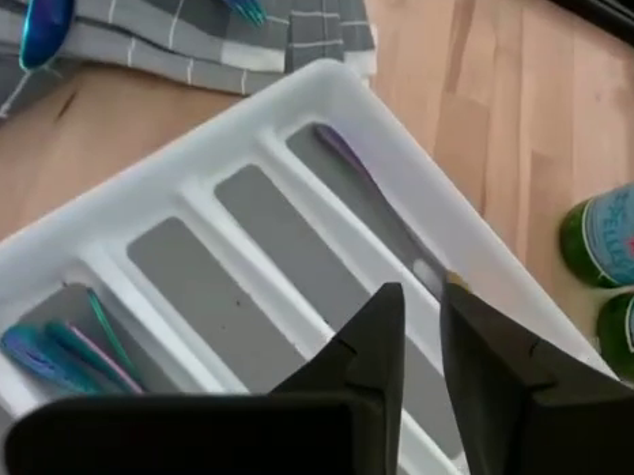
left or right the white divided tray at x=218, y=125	Left.
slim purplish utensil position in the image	x=338, y=143
